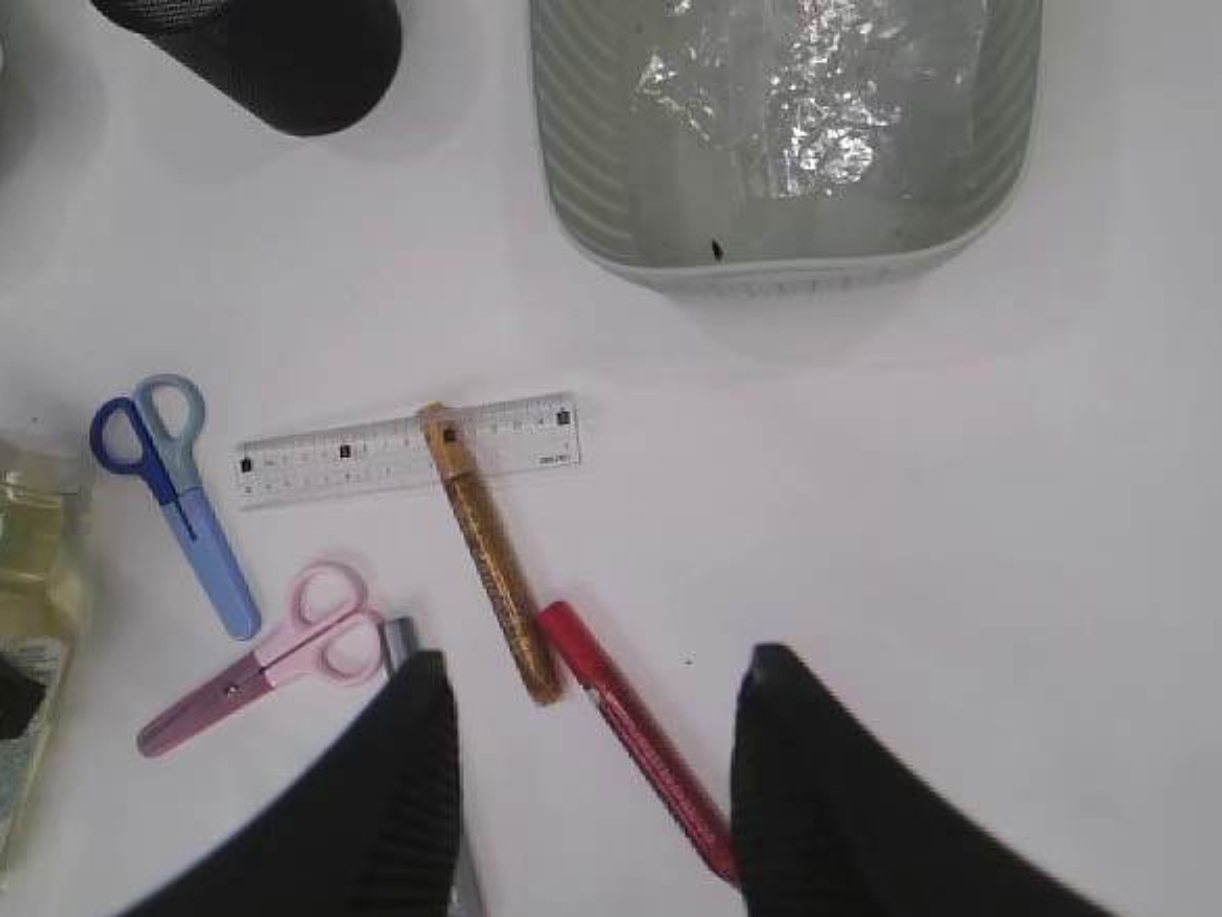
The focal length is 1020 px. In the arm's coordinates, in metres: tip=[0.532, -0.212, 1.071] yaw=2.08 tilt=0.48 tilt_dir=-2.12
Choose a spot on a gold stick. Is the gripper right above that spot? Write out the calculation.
Gold stick: pixel (481, 527)
Going straight down, the gripper lands at: (755, 518)
Offset right in the image: about -0.109 m
Offset up in the image: about -0.004 m
Image right, in the arm's axes = (cos(yaw), sin(yaw)) = (cos(2.08), sin(2.08)) = (-0.487, 0.873)
Image up, in the arm's axes = (-sin(yaw), cos(yaw)) = (-0.873, -0.487)
Move = offset right * image right + offset up * image up = -0.109 * (-0.487, 0.873) + (-0.004) * (-0.873, -0.487) = (0.057, -0.093) m
Target = tip + move = (0.532, -0.212) + (0.057, -0.093) = (0.589, -0.305) m
Distance to move = sqrt(0.057^2 + (-0.093)^2) = 0.109 m
Lined up (within 0.02 m)? 0.109 >= 0.02, so no
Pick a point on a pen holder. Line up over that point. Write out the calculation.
Pen holder: pixel (310, 63)
Going straight down, the gripper lands at: (755, 518)
Offset right in the image: about -0.167 m
Offset up in the image: about 0.175 m
Image right, in the arm's axes = (cos(yaw), sin(yaw)) = (cos(2.08), sin(2.08)) = (-0.487, 0.873)
Image up, in the arm's axes = (-sin(yaw), cos(yaw)) = (-0.873, -0.487)
Move = offset right * image right + offset up * image up = -0.167 * (-0.487, 0.873) + 0.175 * (-0.873, -0.487) = (-0.071, -0.231) m
Target = tip + move = (0.532, -0.212) + (-0.071, -0.231) = (0.461, -0.443) m
Distance to move = sqrt((-0.071)^2 + (-0.231)^2) = 0.242 m
Lined up to begin with (within 0.02 m)? 0.242 >= 0.02, so no
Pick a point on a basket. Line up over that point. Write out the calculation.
Basket: pixel (640, 203)
Going straight down, the gripper lands at: (755, 518)
Offset right in the image: about -0.046 m
Offset up in the image: about 0.125 m
Image right, in the arm's axes = (cos(yaw), sin(yaw)) = (cos(2.08), sin(2.08)) = (-0.487, 0.873)
Image up, in the arm's axes = (-sin(yaw), cos(yaw)) = (-0.873, -0.487)
Move = offset right * image right + offset up * image up = -0.046 * (-0.487, 0.873) + 0.125 * (-0.873, -0.487) = (-0.087, -0.101) m
Target = tip + move = (0.532, -0.212) + (-0.087, -0.101) = (0.445, -0.313) m
Distance to move = sqrt((-0.087)^2 + (-0.101)^2) = 0.133 m
Lined up to begin with (within 0.02 m)? 0.133 >= 0.02, so no
